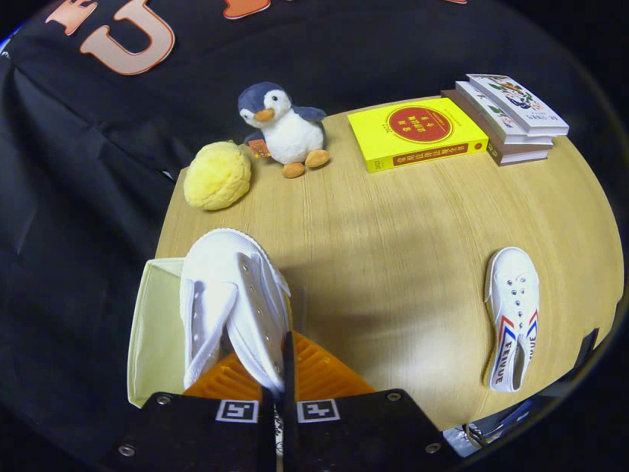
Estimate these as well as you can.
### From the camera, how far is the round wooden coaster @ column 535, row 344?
not in this picture

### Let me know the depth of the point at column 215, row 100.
about 23.6 inches

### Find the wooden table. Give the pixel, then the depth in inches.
column 391, row 254, 14.8 inches

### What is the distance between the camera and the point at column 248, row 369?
about 3.7 inches

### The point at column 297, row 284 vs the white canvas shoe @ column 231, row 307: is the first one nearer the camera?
no

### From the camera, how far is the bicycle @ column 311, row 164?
not found

